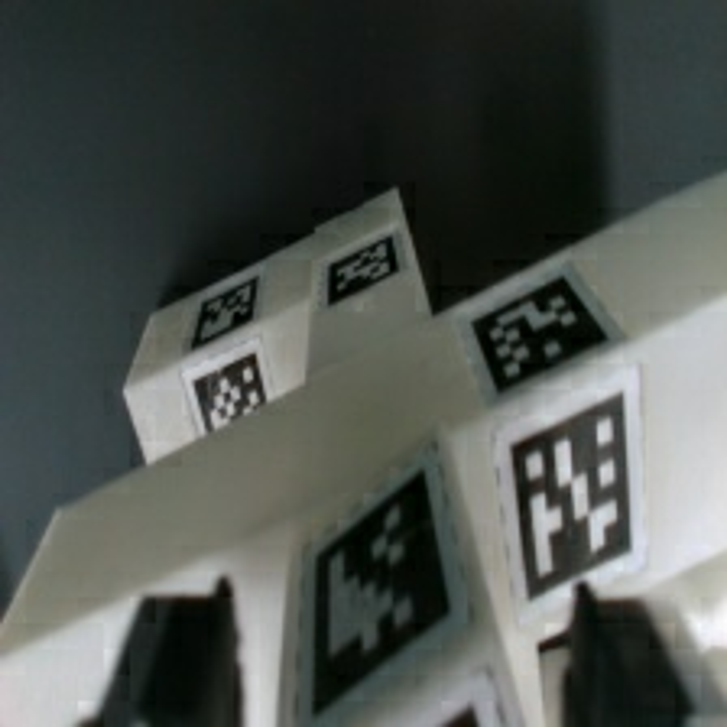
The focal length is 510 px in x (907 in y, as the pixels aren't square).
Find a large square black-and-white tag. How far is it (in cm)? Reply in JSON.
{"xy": [569, 472], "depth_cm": 9.1}
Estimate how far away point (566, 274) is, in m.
0.106
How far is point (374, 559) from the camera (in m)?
0.077
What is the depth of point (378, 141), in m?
0.173
